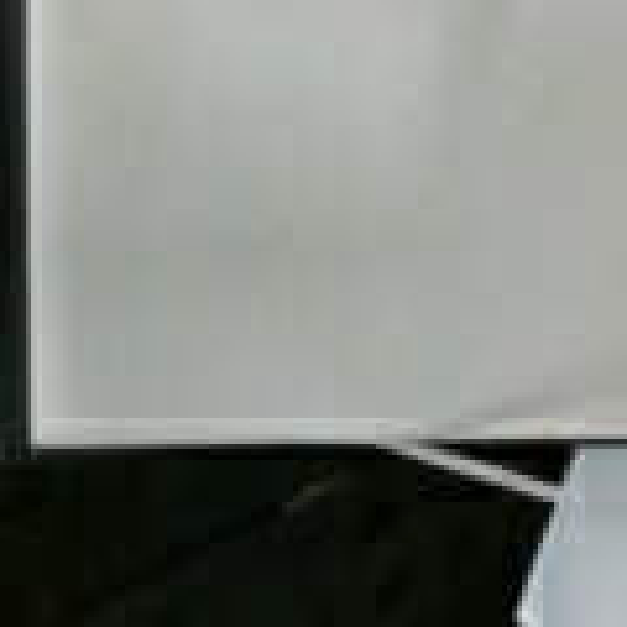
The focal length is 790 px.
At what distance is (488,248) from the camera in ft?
0.478

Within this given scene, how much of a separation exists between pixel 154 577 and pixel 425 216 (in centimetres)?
20.6

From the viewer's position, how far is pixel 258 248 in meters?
0.140

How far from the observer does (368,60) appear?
131 mm

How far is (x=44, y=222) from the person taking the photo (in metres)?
0.139

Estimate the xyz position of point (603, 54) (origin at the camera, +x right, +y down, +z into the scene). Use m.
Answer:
(0.045, -0.048, 0.136)

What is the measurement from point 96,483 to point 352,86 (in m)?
0.178

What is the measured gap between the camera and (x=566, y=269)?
5.92 inches

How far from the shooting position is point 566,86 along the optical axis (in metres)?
0.137

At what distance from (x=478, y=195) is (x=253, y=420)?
2.35 inches

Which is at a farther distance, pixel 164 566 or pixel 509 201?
pixel 164 566

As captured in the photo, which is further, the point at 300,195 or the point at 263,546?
the point at 263,546

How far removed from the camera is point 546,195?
14.4cm

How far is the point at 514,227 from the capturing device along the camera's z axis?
0.476 ft

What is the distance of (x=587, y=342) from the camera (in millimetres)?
158

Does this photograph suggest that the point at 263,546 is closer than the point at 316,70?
No

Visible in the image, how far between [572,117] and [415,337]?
48mm

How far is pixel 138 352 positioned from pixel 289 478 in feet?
0.615

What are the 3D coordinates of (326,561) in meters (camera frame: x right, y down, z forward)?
(-0.006, 0.103, 0.366)

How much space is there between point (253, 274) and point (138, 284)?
2.1 cm

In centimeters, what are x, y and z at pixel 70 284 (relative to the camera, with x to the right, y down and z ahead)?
(-4.8, -1.0, 14.3)
